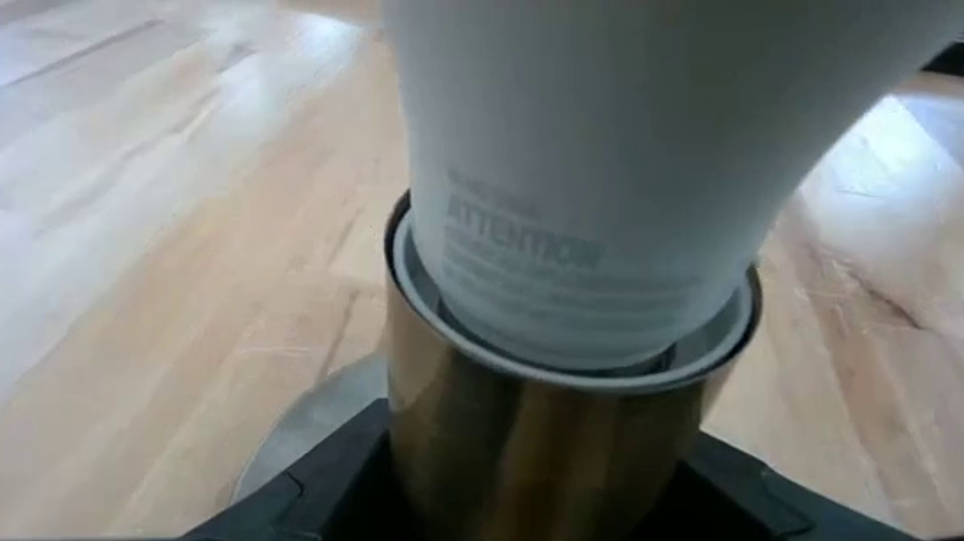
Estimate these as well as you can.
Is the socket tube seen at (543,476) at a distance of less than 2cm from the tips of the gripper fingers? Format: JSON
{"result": false}

